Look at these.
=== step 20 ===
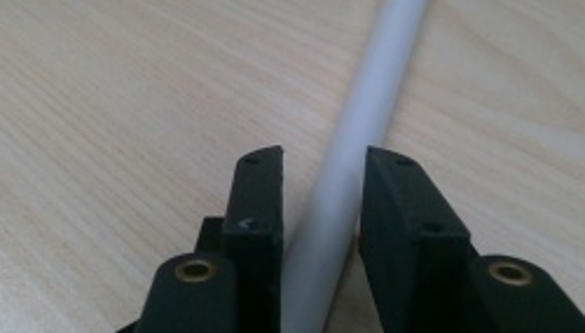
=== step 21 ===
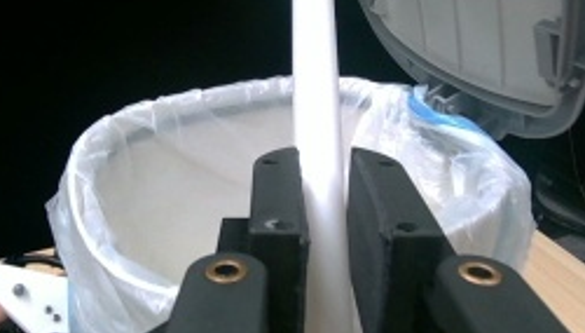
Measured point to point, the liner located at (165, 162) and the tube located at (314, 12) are 8.2 inches apart.
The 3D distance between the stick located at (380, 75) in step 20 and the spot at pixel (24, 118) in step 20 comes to 3.6 inches.
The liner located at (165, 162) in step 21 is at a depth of 12.7 inches.
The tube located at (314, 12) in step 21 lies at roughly 5.5 inches from the camera.
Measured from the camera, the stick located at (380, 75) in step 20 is 5.0 inches away.
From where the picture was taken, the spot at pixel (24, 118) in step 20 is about 5.0 inches away.
